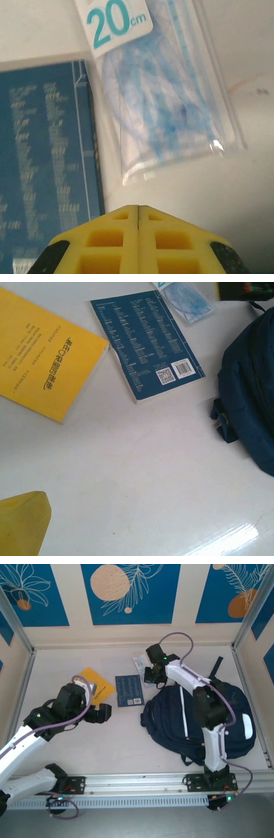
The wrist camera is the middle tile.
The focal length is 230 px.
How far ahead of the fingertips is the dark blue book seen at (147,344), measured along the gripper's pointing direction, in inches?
12 inches

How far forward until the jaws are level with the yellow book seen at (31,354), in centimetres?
25 centimetres

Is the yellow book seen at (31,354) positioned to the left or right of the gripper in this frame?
left

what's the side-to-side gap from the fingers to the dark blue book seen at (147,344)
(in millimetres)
23 millimetres to the left

